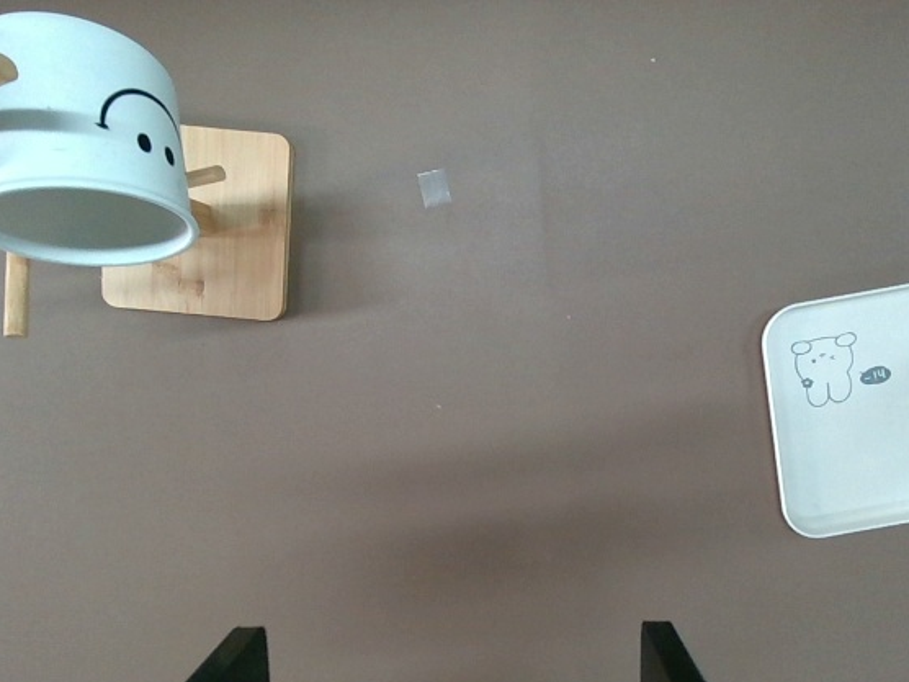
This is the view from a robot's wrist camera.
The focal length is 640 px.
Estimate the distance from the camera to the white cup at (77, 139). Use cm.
approximately 27.1 centimeters

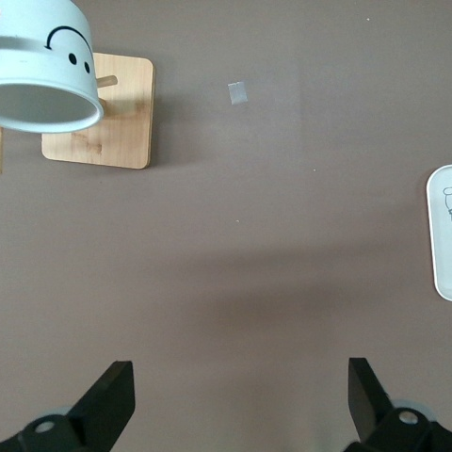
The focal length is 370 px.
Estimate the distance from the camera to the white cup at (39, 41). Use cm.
approximately 26.5 centimeters

